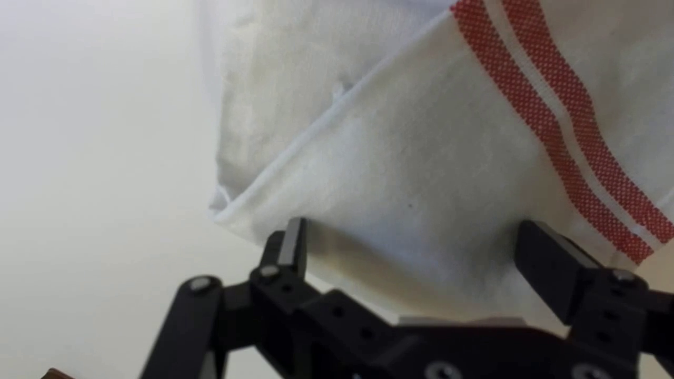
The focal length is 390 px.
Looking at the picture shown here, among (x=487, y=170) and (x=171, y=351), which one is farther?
(x=487, y=170)

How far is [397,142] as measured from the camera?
14.6 centimetres

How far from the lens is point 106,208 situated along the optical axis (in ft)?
0.758

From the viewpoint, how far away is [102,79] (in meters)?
0.196

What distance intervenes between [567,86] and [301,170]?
0.342 ft

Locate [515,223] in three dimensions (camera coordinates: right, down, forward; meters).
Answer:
(0.075, 0.014, 0.162)

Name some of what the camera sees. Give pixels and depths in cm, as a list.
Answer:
- red-striped dish towel (431, 142): 14.7 cm

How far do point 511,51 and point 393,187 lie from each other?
0.064 metres

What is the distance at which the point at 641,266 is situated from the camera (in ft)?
0.622

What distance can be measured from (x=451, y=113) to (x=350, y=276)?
8.4 cm

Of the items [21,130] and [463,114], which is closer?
[463,114]

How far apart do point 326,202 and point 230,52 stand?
83 millimetres

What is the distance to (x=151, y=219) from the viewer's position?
0.229 m

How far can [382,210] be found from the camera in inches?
6.15

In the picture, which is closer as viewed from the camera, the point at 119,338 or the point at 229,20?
the point at 229,20

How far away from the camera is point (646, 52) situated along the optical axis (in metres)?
0.139

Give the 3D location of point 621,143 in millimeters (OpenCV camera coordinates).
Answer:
(111, -18, 152)

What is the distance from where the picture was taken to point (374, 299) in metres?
0.182
